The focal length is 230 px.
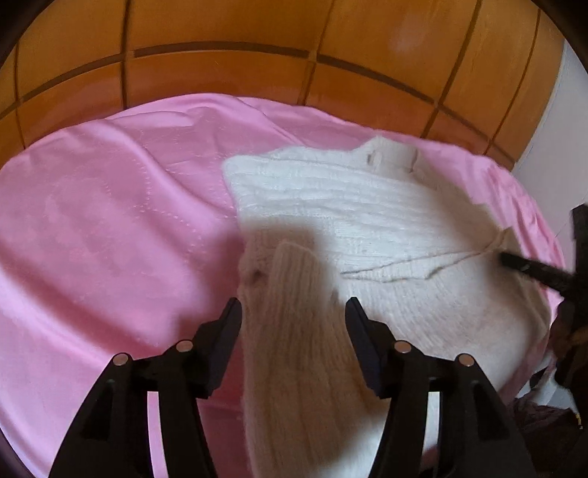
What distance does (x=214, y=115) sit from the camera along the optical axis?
30.2 cm

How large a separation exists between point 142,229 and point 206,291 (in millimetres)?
82

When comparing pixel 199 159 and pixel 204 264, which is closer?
pixel 204 264

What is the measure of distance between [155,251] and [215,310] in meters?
0.07

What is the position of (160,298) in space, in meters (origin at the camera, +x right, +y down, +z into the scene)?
(-0.090, 0.040, 0.133)

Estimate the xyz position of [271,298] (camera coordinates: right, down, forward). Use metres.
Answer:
(-0.014, 0.036, 0.135)

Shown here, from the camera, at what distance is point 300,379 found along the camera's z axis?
0.11 m

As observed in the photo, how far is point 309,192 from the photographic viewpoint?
207 millimetres

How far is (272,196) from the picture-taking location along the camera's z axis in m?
0.20

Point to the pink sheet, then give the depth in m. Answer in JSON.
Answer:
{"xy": [106, 228], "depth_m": 0.152}

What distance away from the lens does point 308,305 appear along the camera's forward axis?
0.14 meters

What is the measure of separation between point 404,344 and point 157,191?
22.7cm

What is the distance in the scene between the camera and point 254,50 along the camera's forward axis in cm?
30.2

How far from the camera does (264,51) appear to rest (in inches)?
12.10

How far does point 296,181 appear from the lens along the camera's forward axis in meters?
0.21

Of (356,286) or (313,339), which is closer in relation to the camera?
(313,339)

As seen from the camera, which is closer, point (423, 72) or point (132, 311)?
point (132, 311)

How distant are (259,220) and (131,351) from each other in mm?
135
